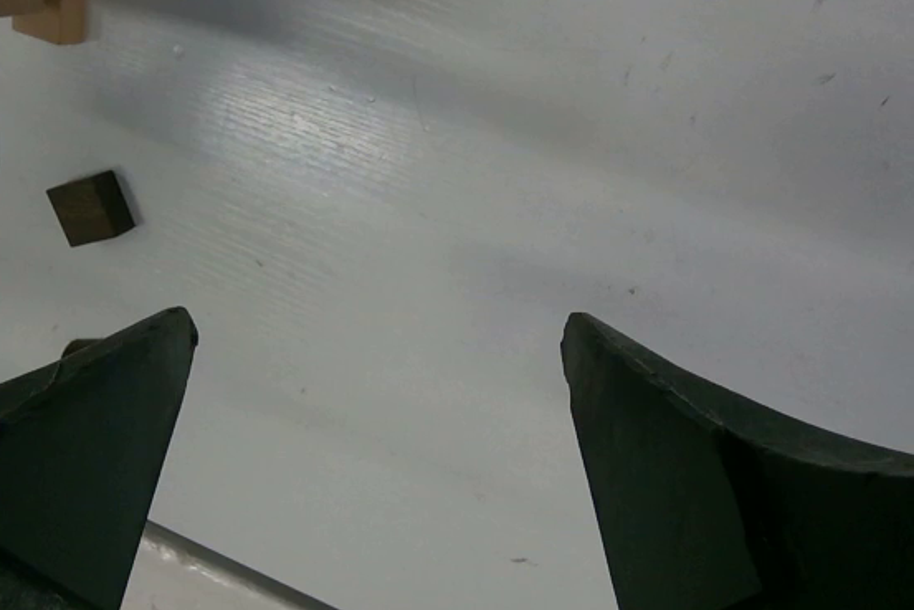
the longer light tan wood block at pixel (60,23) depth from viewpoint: 11 inches
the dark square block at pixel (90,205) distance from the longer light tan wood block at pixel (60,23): 3 inches
